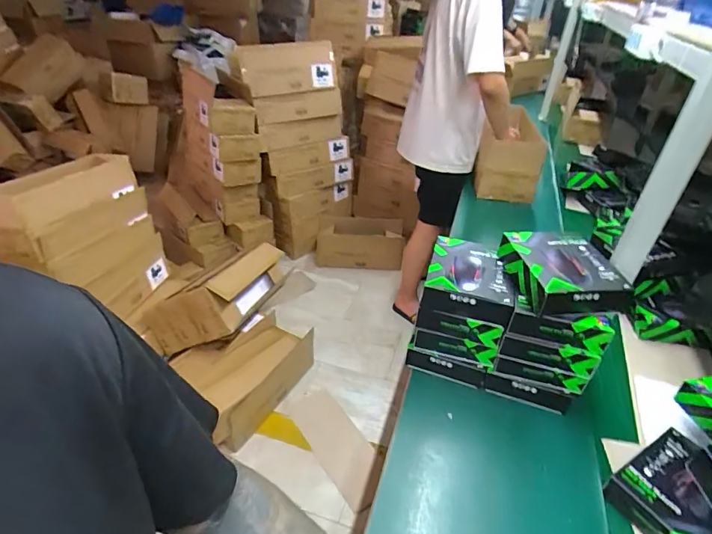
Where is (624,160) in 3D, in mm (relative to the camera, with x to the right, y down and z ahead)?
(999, -396, 1571)

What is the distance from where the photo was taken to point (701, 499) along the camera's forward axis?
2.080 feet

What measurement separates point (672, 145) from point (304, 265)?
184.4 cm

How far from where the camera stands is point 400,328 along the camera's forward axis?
197.0 centimetres

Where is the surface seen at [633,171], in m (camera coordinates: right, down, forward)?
(1.001, -0.344, 1.527)

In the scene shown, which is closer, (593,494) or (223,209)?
(593,494)

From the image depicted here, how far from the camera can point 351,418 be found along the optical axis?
1608mm

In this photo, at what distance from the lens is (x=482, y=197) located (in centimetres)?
151.9

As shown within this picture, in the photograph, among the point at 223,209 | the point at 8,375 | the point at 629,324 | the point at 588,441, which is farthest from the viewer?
the point at 223,209

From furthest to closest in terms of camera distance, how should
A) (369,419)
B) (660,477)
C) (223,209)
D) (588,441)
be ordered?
(223,209), (369,419), (588,441), (660,477)

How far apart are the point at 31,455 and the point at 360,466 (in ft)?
4.557

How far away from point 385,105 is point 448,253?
1398 mm

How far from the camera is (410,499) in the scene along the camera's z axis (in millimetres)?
657

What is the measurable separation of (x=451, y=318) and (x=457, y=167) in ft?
2.906

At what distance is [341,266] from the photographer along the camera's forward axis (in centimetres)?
227.4

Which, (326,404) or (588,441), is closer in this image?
(588,441)

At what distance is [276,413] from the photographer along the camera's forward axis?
1526 millimetres

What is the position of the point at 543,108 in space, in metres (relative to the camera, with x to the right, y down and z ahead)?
(1.007, -0.851, 2.273)

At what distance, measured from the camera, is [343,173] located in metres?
2.234

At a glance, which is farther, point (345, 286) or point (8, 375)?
point (345, 286)

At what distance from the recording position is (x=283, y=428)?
1.501m

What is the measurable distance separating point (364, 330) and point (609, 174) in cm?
116.8

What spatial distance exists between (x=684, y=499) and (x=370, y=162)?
189.4cm
